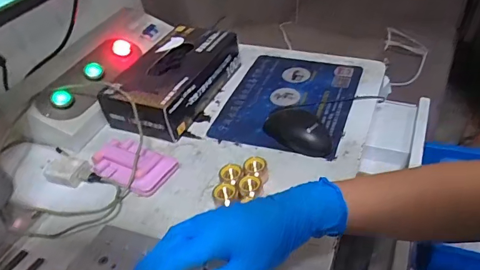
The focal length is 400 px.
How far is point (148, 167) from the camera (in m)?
0.539
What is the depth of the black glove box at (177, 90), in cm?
65.9
